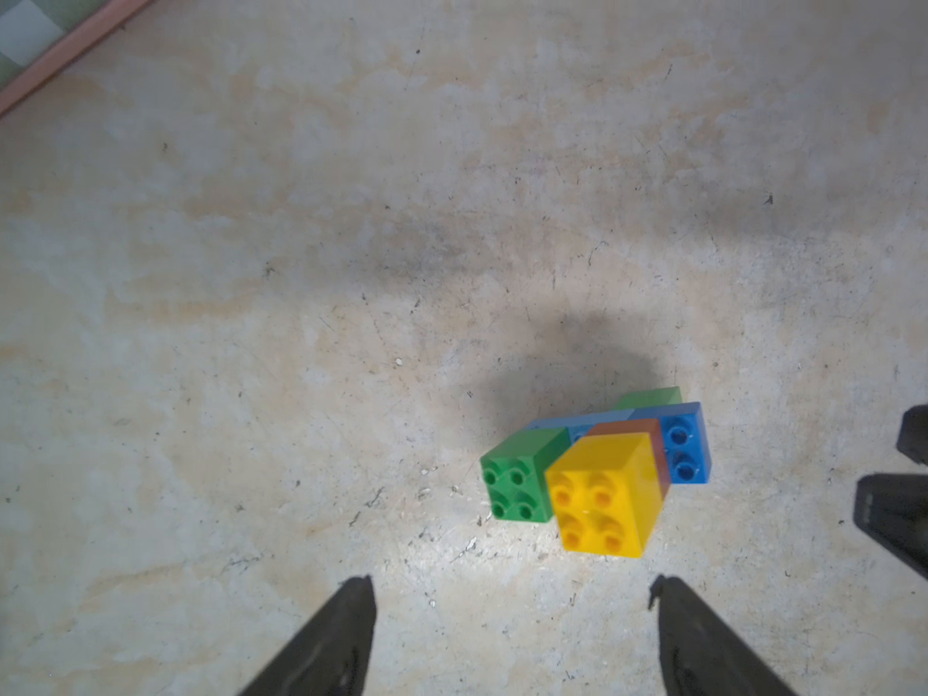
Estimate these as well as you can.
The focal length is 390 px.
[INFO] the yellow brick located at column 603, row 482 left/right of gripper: right
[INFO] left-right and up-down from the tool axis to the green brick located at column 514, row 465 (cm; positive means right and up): (0.5, -2.1)
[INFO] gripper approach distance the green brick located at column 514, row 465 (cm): 6.8
